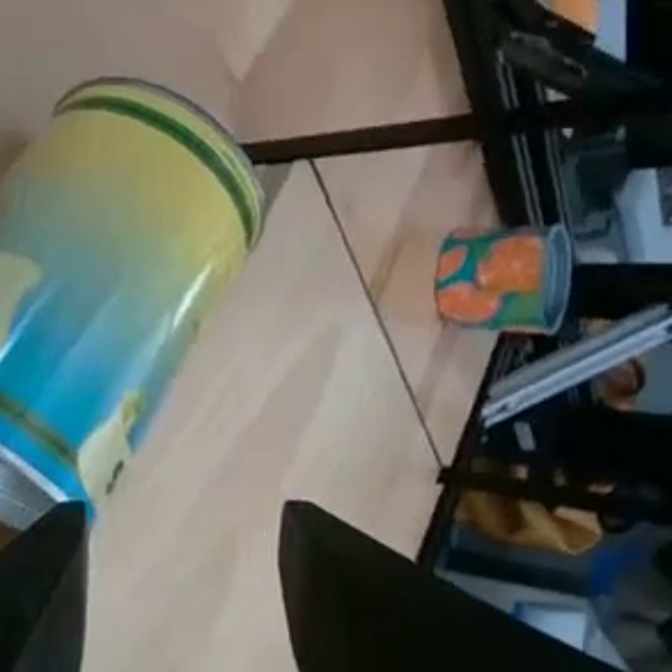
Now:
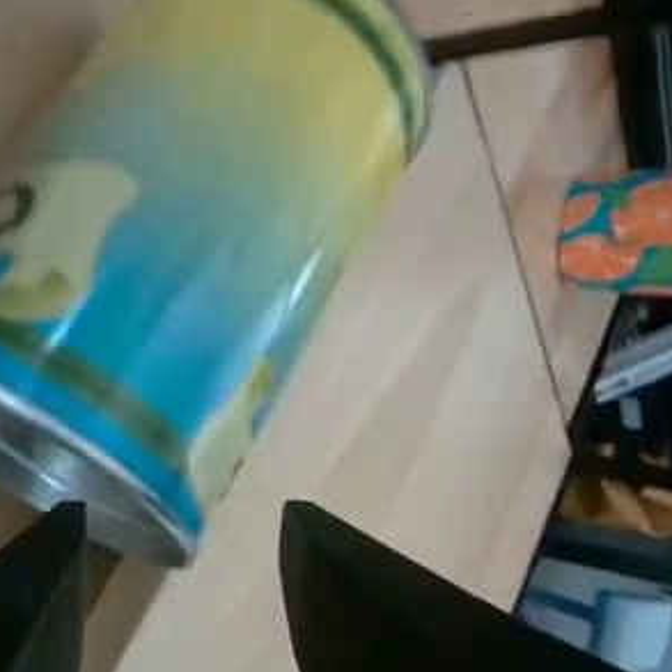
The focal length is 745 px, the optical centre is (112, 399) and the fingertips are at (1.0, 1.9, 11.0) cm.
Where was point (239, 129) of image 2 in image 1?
[115, 229]
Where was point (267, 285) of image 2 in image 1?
[135, 338]
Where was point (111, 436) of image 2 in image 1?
[26, 447]
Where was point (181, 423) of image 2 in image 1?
[75, 437]
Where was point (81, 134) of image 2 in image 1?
[2, 233]
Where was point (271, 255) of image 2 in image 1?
[138, 316]
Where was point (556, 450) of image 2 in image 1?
[424, 465]
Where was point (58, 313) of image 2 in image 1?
out of view
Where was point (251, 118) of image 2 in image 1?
[123, 220]
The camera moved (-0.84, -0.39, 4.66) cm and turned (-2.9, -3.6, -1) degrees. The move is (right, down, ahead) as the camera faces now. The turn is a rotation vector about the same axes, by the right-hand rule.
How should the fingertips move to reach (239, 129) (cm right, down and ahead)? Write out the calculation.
Match in image 1: (115, 229)
Lens distortion: small
Corrected for the turn = (115, 229) rotated by (2.9, 3.6, 1) degrees = (166, 189)
Shift in x = 166 - 239 = -73 px
Pixels from centre = 166 - 112 = 54 px
Depth = (focal length * move right - pixels from centre * move ahead) / shift = (745 * (-0.84) - 54 * 4.66) / (-73) = (-625.8 - 251.64) / (-73) = -877.44 / (-73) = 12.0 cm
Right of the camera = (x - centre x) * depth / focal length = (239 - 112) * 12.0 / 745 = 2.0 cm
Down from the camera = (y - centre y) * depth / focal length = (129 - 399) * 12.0 / 745 = -4.3 cm
From the fingertips = (right, down, depth) - fingertips = (2.0, -4.3, 12.0) - (1.0, 1.9, 11.0) = (1.0, -6.2, 1.0) cm
Between the fingers? no
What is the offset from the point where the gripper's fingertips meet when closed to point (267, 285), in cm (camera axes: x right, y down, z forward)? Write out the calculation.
Match in image 1: (135, 338)
Lens distortion: small
Corrected for the turn = (135, 338) rotated by (2.9, 3.6, 1) degrees = (184, 300)
Shift in x = 184 - 267 = -83 px
Pixels from centre = 184 - 112 = 72 px
Depth = (focal length * move right - pixels from centre * move ahead) / shift = (745 * (-0.84) - 72 * 4.66) / (-83) = (-625.8 - 335.52) / (-83) = -961.32 / (-83) = 11.6 cm
Right of the camera = (x - centre x) * depth / focal length = (267 - 112) * 11.6 / 745 = 2.4 cm
Down from the camera = (y - centre y) * depth / focal length = (285 - 399) * 11.6 / 745 = -1.8 cm
From the fingertips = (right, down, depth) - fingertips = (2.4, -1.8, 11.6) - (1.0, 1.9, 11.0) = (1.4, -3.7, 0.6) cm
Between the fingers? no
